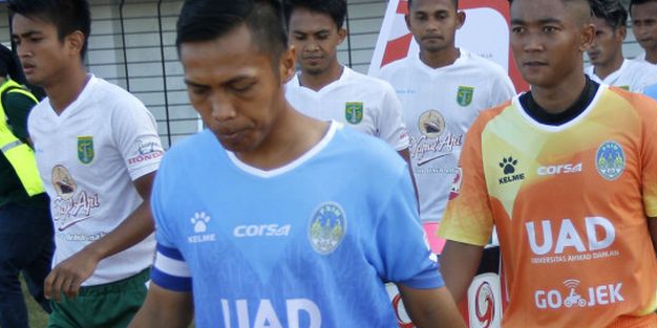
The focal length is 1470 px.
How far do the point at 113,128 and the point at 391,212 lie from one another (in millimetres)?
2407

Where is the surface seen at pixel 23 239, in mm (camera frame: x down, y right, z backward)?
(486, -1957, -9500)

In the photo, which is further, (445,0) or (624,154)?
(445,0)

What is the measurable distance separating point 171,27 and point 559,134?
620 inches

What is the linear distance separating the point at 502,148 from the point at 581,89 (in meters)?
0.33

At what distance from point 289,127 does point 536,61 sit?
4.98 feet

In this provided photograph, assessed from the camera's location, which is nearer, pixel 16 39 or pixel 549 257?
pixel 549 257

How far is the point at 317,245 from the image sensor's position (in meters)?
3.50

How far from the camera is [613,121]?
475 centimetres

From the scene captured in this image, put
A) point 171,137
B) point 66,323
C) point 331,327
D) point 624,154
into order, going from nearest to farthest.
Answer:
1. point 331,327
2. point 624,154
3. point 66,323
4. point 171,137

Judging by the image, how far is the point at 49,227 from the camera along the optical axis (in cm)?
960

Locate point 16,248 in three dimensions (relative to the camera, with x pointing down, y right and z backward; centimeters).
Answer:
(55, -201, -952)

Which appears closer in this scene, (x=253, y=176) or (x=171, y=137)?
(x=253, y=176)

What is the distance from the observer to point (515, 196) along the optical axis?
4793 mm

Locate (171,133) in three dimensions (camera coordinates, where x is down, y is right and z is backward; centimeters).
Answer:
(-41, -213, -2007)

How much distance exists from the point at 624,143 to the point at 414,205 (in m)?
1.32

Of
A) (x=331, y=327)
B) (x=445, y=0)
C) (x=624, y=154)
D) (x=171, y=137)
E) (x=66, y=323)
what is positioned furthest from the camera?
(x=171, y=137)

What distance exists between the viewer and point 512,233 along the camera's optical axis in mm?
4818

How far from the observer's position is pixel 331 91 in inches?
300

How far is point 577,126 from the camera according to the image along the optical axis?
478cm

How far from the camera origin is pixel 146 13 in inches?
824

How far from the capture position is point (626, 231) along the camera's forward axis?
186 inches

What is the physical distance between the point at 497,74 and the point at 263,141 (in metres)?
4.46
